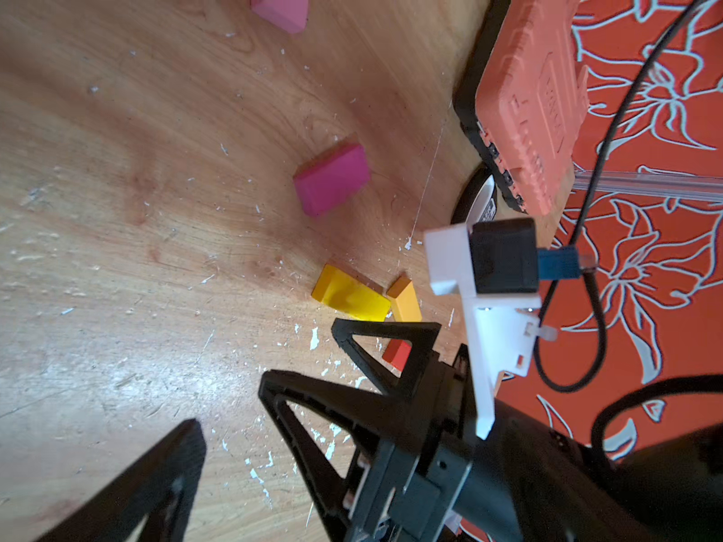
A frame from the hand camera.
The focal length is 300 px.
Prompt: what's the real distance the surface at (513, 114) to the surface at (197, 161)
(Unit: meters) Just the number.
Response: 0.29

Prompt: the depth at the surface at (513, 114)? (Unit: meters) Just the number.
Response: 0.30

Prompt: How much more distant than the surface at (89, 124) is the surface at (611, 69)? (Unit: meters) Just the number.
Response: 0.37

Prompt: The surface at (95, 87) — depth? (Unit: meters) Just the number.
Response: 0.13

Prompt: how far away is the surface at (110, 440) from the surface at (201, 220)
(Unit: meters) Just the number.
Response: 0.13

